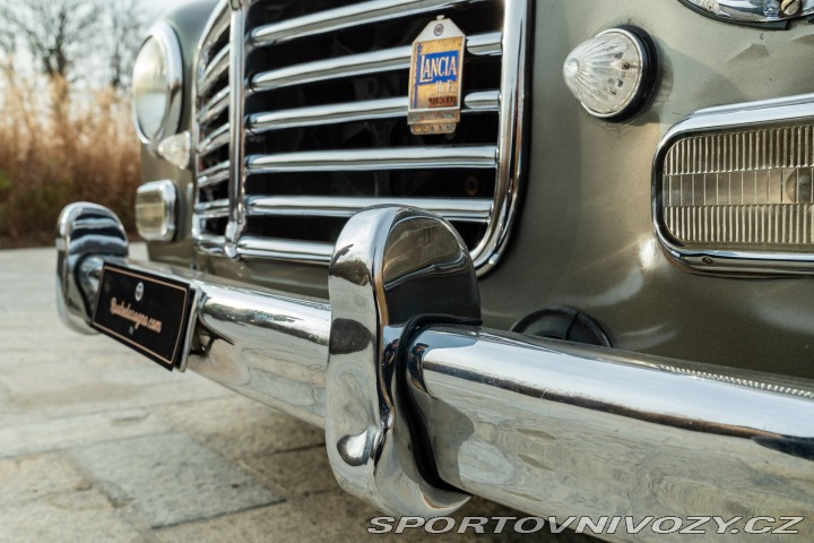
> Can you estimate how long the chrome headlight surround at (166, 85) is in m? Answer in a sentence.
The longest visible dimension of the chrome headlight surround at (166, 85) is 0.21 meters.
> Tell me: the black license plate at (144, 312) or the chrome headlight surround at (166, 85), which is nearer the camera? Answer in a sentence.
Looking at the black license plate at (144, 312) and the chrome headlight surround at (166, 85), the camera sits closer to the black license plate.
